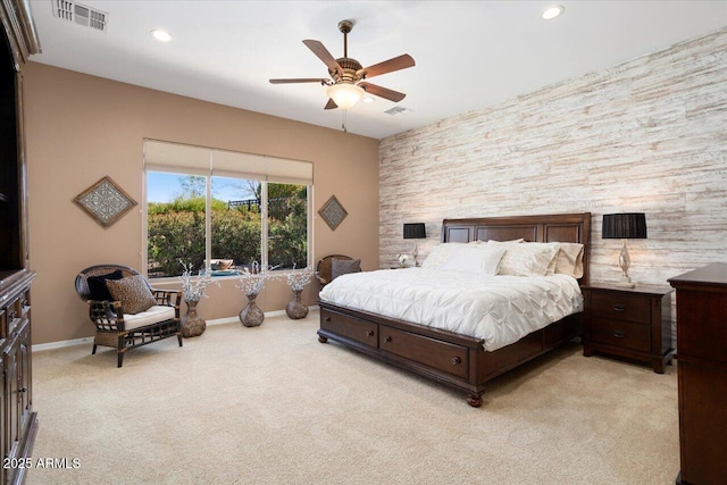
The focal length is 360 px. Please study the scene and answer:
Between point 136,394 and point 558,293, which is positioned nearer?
point 136,394

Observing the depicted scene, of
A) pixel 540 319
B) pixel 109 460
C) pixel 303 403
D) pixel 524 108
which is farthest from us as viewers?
pixel 524 108

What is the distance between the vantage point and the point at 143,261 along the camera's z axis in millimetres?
4641

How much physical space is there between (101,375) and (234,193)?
9.73ft

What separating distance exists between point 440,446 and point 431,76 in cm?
388

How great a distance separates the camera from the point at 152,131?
4641 mm

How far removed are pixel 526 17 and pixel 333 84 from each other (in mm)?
1795

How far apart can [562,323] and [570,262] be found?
2.67 feet

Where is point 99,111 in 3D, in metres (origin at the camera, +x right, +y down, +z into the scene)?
(-3.14, -1.55, 4.29)

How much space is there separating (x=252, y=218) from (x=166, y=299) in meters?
1.83

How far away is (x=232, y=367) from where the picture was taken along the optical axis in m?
3.47

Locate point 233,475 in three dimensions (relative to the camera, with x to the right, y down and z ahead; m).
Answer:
(-0.68, 1.22, 1.89)

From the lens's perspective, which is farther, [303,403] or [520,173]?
[520,173]

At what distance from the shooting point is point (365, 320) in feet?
12.0

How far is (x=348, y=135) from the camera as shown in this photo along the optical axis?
6.63m

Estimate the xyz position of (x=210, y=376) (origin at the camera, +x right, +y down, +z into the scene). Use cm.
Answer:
(-137, 120, 324)

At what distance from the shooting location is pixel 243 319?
4.99 m

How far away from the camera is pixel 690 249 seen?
3510 mm

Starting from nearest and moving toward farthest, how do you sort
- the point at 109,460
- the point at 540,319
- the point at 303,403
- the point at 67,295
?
the point at 109,460 → the point at 303,403 → the point at 540,319 → the point at 67,295

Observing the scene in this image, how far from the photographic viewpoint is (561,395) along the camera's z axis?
9.17ft

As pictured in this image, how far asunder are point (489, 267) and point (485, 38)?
2386 mm

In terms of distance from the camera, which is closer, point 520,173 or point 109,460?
point 109,460

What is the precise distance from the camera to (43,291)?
397 cm
